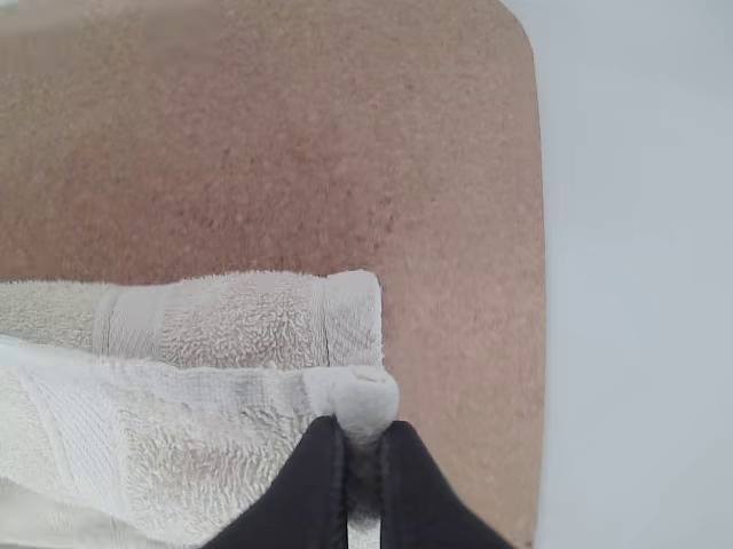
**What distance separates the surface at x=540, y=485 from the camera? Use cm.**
I'd estimate 21.9 centimeters.

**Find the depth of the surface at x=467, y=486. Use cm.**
Roughly 21.7 centimeters.

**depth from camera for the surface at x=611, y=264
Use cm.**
23.1 centimeters, roughly.

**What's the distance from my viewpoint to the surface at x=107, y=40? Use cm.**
I'd estimate 22.3 centimeters.

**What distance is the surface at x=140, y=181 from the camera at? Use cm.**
Depth: 21.9 centimeters.

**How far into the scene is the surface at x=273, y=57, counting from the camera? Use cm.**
The surface at x=273, y=57 sits about 22.7 centimeters away.

